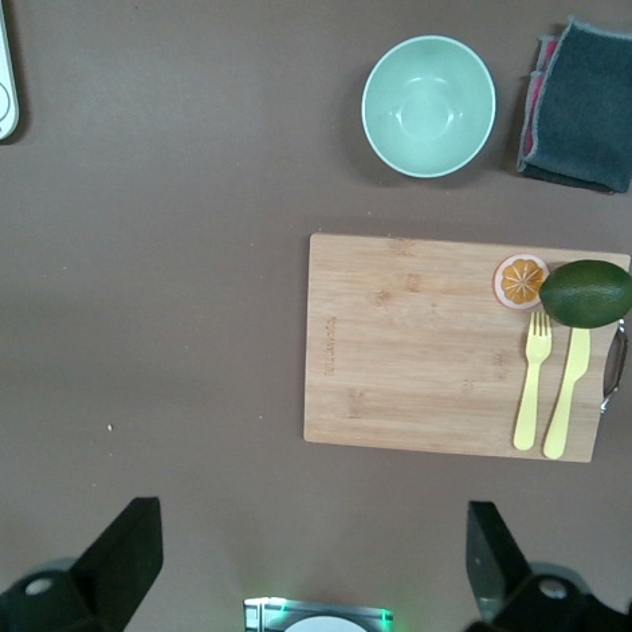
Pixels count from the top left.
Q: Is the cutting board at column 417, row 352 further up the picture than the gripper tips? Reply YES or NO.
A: YES.
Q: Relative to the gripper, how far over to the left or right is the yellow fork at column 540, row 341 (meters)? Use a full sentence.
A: Compared with the fingertips, the yellow fork at column 540, row 341 sits off to the side by 0.211m right.
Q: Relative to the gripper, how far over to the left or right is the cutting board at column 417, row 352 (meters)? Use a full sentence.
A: Compared with the fingertips, the cutting board at column 417, row 352 sits off to the side by 0.084m right.
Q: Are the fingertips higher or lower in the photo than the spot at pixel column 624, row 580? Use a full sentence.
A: The fingertips are higher in the photo.
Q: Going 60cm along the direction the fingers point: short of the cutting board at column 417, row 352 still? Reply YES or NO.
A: NO
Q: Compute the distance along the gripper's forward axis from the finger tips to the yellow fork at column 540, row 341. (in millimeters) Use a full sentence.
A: The yellow fork at column 540, row 341 lies ahead of the gripper tips, along the gripper axis, by 382mm.
